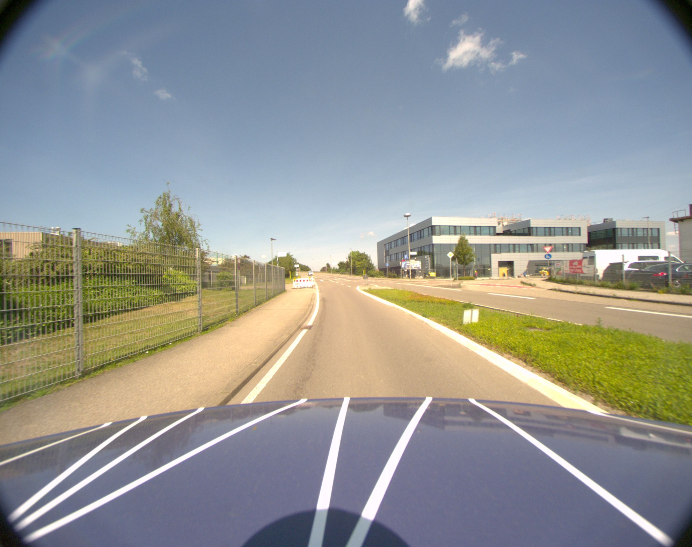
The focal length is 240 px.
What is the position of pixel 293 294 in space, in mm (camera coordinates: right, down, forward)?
(-4314, 1422, 19387)

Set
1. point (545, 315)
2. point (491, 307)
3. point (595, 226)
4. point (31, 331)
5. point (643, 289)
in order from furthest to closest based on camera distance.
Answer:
point (595, 226), point (643, 289), point (491, 307), point (545, 315), point (31, 331)

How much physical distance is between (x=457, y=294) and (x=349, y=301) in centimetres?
732

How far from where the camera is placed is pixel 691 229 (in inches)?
914

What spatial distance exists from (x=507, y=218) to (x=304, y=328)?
91.9m

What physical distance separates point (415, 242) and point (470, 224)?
13703 millimetres

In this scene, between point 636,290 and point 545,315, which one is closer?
point 545,315

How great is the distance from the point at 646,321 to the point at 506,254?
204 ft

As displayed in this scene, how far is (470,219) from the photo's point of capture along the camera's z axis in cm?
5877

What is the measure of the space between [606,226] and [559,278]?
7365cm

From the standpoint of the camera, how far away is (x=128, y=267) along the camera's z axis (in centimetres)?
871

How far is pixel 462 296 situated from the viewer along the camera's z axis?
15270 mm

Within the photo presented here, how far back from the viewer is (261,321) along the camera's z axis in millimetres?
8338

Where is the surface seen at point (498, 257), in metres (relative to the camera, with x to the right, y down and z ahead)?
(37.28, -4.52, 60.07)

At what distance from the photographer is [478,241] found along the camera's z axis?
194 feet

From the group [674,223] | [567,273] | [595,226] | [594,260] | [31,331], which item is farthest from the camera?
[595,226]

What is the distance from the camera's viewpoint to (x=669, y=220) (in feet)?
79.2

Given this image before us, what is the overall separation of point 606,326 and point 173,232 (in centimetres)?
2495

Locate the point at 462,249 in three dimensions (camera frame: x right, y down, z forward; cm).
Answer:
(1733, -397, 3672)

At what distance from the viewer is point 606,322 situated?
23.6 feet

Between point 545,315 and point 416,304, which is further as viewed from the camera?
point 416,304

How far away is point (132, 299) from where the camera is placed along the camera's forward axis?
328 inches
